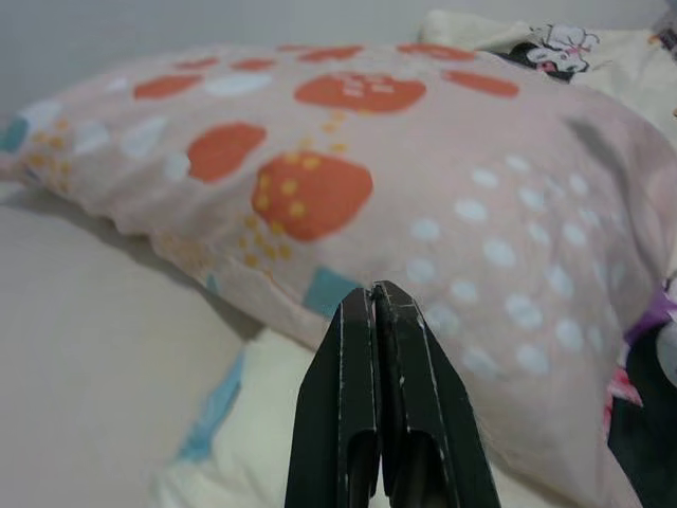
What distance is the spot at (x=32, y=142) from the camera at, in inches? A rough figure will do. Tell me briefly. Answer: Seen from the camera, the spot at (x=32, y=142) lies at a depth of 17 inches.
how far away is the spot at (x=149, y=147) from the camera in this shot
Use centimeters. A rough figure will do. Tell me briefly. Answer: Looking through the camera, the spot at (x=149, y=147) is about 33 centimeters away.
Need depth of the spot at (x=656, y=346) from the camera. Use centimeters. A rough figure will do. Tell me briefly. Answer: The spot at (x=656, y=346) appears at a camera distance of 28 centimeters.
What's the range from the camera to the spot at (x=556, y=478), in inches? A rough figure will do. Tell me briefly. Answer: Along the camera's viewing axis, the spot at (x=556, y=478) is 7 inches out.
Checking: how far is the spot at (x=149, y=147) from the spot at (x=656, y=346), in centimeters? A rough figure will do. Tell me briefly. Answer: As the crow flies, the spot at (x=149, y=147) to the spot at (x=656, y=346) is 39 centimeters.
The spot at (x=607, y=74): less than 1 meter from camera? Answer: Yes.
